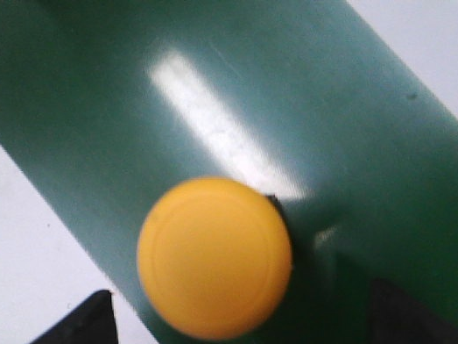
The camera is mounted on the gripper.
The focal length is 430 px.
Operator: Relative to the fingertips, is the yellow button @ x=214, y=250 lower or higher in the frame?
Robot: higher
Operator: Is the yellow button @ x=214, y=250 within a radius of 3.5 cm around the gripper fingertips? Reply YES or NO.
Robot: YES
